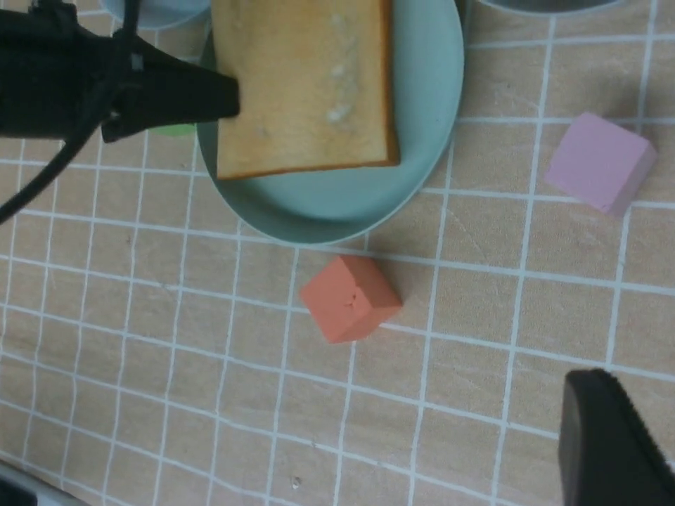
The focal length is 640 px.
For a 120 mm opening, is the orange-red cube located at (349, 298) narrow enough? Answer in JSON. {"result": true}
What's the range from the camera to the orange-red cube located at (349, 298) (mm)? Answer in JSON. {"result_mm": 350}
